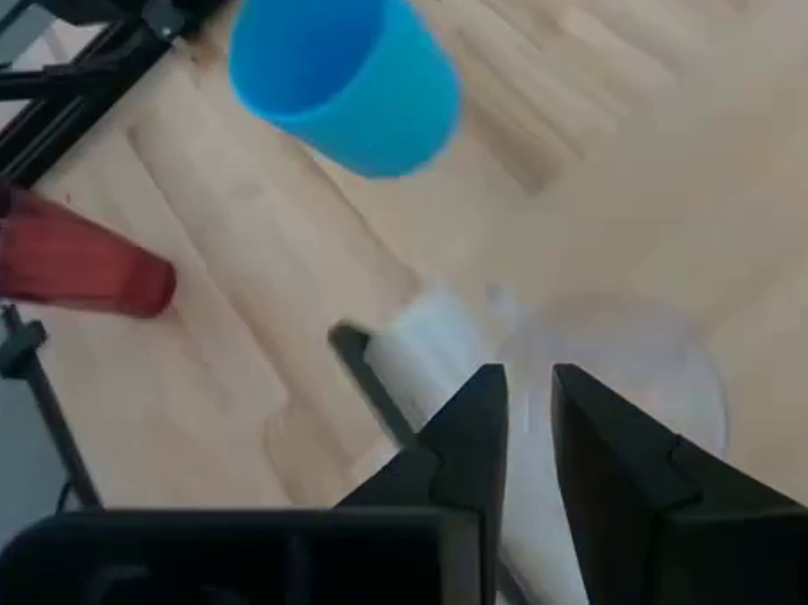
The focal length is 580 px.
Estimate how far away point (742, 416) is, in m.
0.236
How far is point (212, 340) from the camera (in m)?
0.509
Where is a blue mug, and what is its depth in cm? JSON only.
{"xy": [325, 20], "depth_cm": 27.5}
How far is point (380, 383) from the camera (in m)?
0.255
